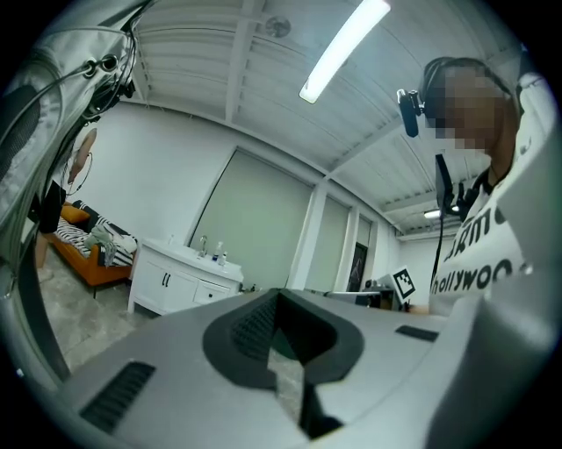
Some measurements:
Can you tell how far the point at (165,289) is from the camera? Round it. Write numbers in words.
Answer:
Ninety centimetres.
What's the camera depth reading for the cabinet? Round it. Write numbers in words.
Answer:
Ninety-six centimetres.
